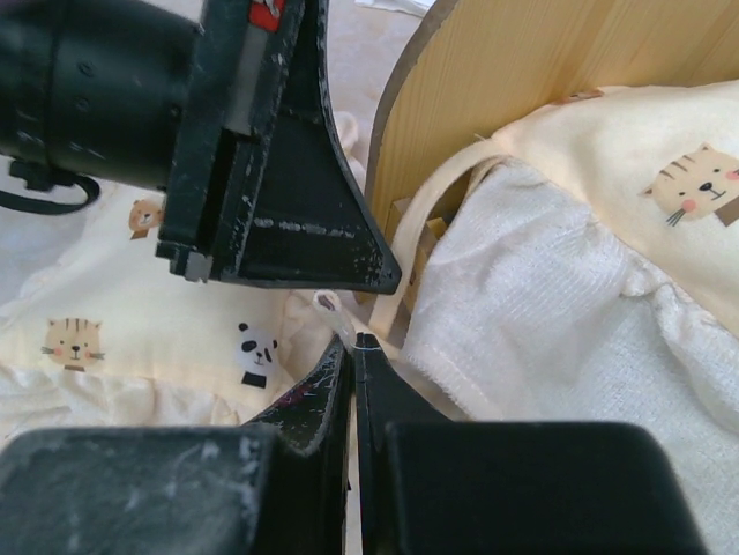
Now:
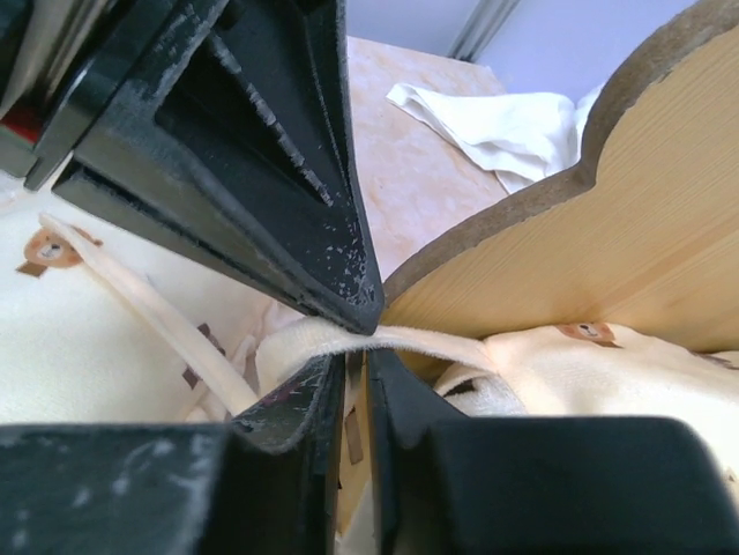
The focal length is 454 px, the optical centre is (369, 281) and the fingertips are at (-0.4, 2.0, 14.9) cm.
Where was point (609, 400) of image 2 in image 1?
[603, 134]
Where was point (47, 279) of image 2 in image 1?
[149, 236]
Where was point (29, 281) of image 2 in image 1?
[141, 242]
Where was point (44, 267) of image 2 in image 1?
[146, 230]
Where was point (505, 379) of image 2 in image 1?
[516, 157]
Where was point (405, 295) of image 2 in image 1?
[388, 128]
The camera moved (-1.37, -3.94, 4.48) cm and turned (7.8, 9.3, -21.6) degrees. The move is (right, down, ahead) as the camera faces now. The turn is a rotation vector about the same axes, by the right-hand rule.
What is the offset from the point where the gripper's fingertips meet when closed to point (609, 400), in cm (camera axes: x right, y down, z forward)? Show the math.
In image 1: (603, 134)
Lens distortion: small
Corrected for the turn = (603, 134) rotated by (-7.8, -9.3, 21.6) degrees = (536, 280)
Shift in y = 280 - 400 = -120 px
Pixels from centre = 280 - 281 = -1 px
Depth = (focal length * move down - pixels from centre * move ahead) / shift = (454 * (-3.94) - (-1) * 4.48) / (-120) = (-1788.76 - (-4.48)) / (-120) = -1784.28 / (-120) = 14.9 cm
Right of the camera: about 8.0 cm
Down from the camera: about 4.0 cm
Offset = (right, down, depth) - fingertips = (8.0, 4.0, 14.9) - (-0.4, 2.0, 14.9) = (8.4, 2.0, 0.0) cm
Is that point where the fingertips would close? no
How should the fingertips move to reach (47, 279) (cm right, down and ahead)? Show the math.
In image 1: (149, 236)
Lens distortion: small
Corrected for the turn = (149, 236) rotated by (-7.8, -9.3, 21.6) degrees = (80, 197)
Shift in y = 197 - 279 = -82 px
Pixels from centre = 197 - 281 = -84 px
Depth = (focal length * move down - pixels from centre * move ahead) / shift = (454 * (-3.94) - (-84) * 4.48) / (-82) = (-1788.76 - (-376.32)) / (-82) = -1412.44 / (-82) = 17.2 cm
Right of the camera: about -12.4 cm
Down from the camera: about -0.1 cm
Offset = (right, down, depth) - fingertips = (-12.4, -0.1, 17.2) - (-0.4, 2.0, 14.9) = (-12.0, -2.1, 2.3) cm
Is that point where the fingertips would close? no
